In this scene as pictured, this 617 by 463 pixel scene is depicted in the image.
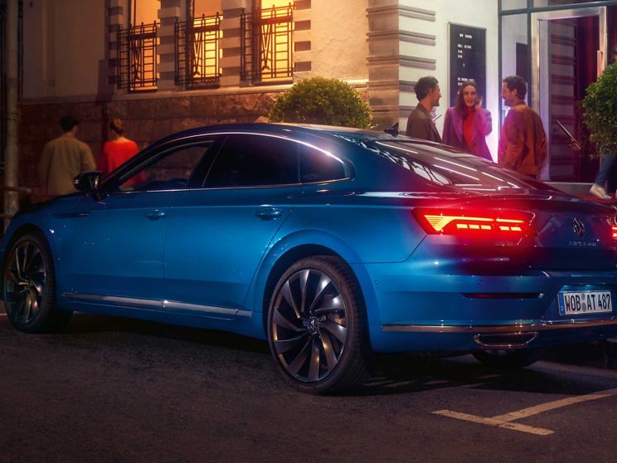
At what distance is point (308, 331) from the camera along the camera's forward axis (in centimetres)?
704

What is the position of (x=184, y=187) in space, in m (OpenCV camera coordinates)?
(-0.80, -0.29, 8.15)

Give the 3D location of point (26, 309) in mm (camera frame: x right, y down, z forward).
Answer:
(-2033, 558, 9147)

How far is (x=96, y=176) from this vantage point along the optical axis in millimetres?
8871

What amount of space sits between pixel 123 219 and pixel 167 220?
48 cm

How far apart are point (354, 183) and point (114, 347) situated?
2.38m

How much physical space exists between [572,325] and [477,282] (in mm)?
702

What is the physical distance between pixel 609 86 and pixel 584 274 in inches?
272

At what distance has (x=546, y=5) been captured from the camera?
19138 mm

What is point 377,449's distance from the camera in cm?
564

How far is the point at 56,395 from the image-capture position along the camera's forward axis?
6.82 metres

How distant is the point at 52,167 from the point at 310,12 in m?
6.64

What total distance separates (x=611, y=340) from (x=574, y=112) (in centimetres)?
1102

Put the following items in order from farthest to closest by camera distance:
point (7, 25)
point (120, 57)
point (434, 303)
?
1. point (120, 57)
2. point (7, 25)
3. point (434, 303)

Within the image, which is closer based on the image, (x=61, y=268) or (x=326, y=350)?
(x=326, y=350)

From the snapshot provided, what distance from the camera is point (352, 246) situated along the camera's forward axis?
6.81 m

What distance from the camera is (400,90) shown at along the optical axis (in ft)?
59.3

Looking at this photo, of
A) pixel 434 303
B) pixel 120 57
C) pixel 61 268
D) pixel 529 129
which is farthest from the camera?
pixel 120 57

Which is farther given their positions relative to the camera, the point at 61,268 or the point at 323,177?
the point at 61,268

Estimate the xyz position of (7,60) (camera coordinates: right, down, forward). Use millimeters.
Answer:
(-4251, -2410, 17973)

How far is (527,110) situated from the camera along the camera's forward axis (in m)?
13.4

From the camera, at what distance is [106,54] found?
25224 mm

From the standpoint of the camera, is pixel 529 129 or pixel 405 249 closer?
pixel 405 249
